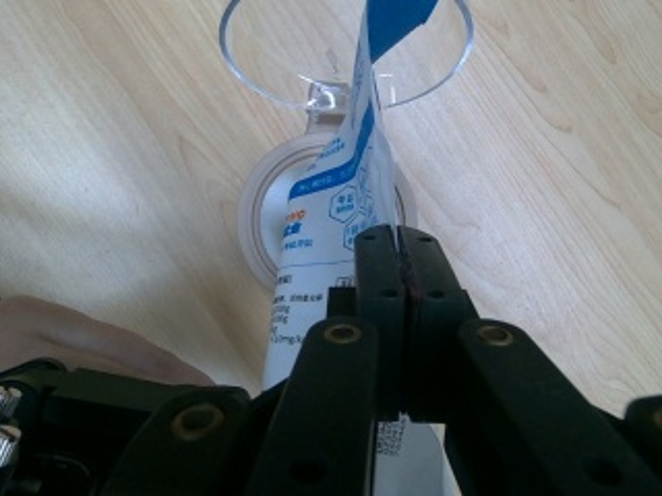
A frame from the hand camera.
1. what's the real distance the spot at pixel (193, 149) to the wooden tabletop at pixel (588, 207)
26.9 centimetres
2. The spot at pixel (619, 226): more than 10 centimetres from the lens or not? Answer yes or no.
yes
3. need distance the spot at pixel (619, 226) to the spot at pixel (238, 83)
27.8 centimetres
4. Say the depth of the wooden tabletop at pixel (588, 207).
30.6 centimetres
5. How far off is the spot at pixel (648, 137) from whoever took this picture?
31.0 centimetres
